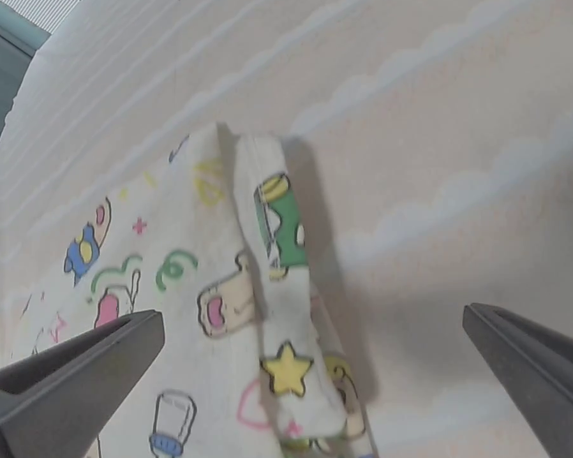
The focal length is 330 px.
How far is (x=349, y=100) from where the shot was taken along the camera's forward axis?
0.540 feet

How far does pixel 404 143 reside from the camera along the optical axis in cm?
14.4

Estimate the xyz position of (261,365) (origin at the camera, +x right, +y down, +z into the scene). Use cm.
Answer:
(-1.0, 5.5, 13.2)

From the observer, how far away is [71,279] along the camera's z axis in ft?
0.57

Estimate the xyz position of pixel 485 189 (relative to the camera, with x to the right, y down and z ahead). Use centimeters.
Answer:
(8.0, -1.3, 12.0)

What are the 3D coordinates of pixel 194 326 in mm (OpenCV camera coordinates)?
(-41, 45, 149)

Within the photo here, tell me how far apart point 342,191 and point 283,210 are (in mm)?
32

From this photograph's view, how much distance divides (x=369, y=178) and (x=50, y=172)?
445mm

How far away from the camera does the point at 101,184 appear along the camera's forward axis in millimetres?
295

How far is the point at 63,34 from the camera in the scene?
809mm

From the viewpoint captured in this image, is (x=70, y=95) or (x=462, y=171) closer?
(x=462, y=171)

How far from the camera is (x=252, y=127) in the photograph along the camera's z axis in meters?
0.20

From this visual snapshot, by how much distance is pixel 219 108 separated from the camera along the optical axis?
22.3 cm

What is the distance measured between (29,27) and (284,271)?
74.68 inches

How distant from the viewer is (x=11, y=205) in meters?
0.48

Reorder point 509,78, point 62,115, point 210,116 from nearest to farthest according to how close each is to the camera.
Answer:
point 509,78, point 210,116, point 62,115

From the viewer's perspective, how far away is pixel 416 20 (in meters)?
0.15

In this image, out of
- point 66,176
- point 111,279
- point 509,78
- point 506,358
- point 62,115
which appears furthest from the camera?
point 62,115

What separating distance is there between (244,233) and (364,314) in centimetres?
6.2

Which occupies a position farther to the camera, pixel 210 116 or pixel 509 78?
pixel 210 116

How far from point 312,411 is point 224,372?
4.1 cm

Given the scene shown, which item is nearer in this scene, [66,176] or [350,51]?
[350,51]

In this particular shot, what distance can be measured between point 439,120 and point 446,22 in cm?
6.2
